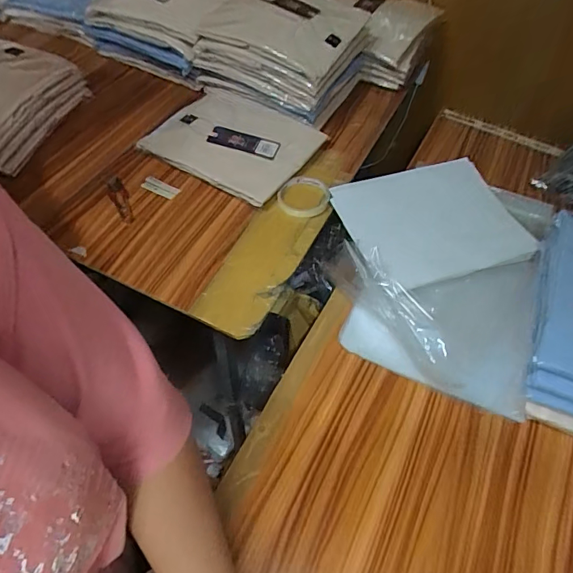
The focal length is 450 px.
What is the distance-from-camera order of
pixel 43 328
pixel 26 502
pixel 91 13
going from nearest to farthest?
1. pixel 26 502
2. pixel 43 328
3. pixel 91 13

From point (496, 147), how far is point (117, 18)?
77.1 centimetres

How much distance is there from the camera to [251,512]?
45.2 centimetres

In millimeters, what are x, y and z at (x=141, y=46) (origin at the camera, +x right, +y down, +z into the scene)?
(-279, -462, 858)

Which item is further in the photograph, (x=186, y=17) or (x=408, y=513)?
(x=186, y=17)

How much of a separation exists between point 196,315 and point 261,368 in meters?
0.215

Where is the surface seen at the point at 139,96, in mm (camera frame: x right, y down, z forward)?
(-319, -412, 968)

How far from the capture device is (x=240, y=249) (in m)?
0.658

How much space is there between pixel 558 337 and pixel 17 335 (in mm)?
508

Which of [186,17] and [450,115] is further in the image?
[450,115]

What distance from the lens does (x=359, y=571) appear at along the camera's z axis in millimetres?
429

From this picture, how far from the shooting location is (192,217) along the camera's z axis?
69.2 centimetres

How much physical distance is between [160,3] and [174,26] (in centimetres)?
6.6

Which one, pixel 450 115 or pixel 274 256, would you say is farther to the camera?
pixel 450 115

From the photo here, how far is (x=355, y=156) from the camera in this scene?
782 mm

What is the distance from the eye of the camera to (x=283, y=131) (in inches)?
31.64

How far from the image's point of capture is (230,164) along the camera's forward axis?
2.422 ft

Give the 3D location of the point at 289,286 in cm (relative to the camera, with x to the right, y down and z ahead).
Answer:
(0.4, 0.0, 62.4)

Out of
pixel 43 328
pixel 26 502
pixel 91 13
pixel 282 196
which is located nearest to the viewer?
pixel 26 502

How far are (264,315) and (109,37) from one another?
69.2 centimetres

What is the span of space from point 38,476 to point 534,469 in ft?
1.623

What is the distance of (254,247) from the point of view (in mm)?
661

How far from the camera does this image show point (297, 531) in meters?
0.447
